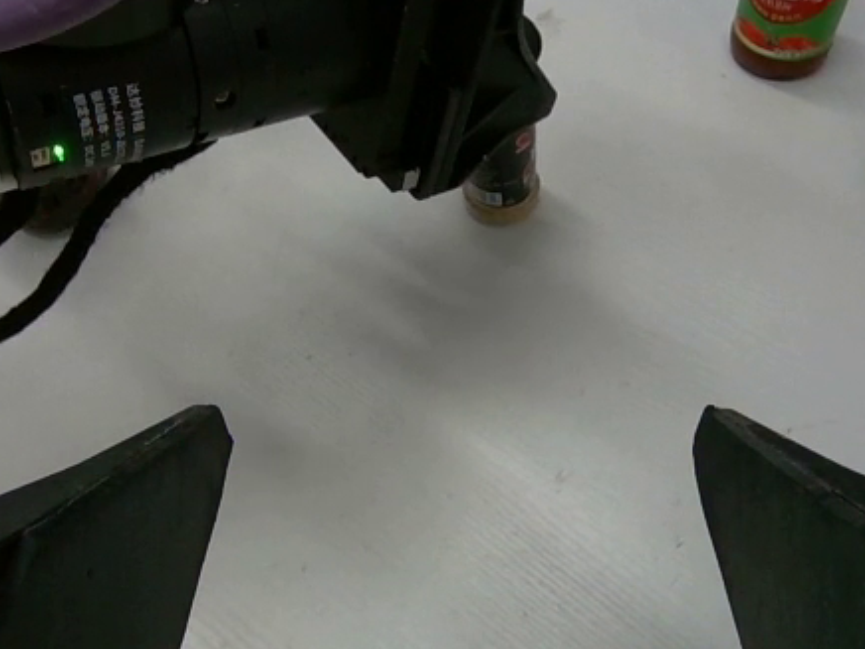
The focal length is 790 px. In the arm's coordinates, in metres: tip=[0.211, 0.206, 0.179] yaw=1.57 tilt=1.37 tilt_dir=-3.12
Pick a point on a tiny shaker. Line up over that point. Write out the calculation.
Tiny shaker: at (502, 181)
Where the gripper would land: (511, 591)
Error right in the picture ≈ 0.004 m
Error up in the picture ≈ 0.172 m
Picture right, in the arm's axes = (cos(yaw), sin(yaw)) = (cos(1.57), sin(1.57)) = (0.001, 1.000)
Picture up, in the arm's axes = (-sin(yaw), cos(yaw)) = (-1.000, 0.001)
Move = error right × picture right + error up × picture up = 0.004 × (0.001, 1.000) + 0.172 × (-1.000, 0.001) = (-0.172, 0.004) m
New position = tip + move = (0.211, 0.206) + (-0.172, 0.004) = (0.039, 0.210) m
Length of the move = √((-0.172)² + 0.004²) = 0.172 m
Lined up to begin with (within 0.02 m)? 0.172 ≥ 0.02, so no
